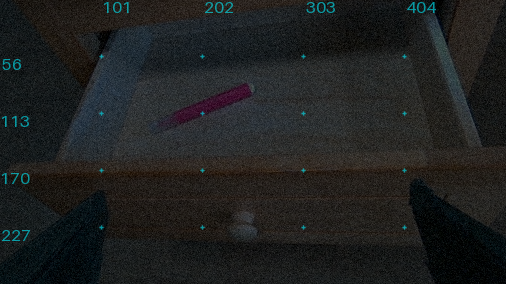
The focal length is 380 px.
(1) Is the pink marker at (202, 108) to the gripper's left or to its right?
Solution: Left.
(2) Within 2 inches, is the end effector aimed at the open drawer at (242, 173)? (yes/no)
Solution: No.
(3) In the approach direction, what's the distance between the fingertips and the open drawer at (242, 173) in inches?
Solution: Approximately 5.0 inches.
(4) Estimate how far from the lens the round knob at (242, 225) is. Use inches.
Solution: Approximately 11.7 inches.
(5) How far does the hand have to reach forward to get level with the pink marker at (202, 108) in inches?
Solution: Approximately 12.1 inches.
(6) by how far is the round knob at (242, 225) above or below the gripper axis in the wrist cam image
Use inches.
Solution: 6.0 inches down.
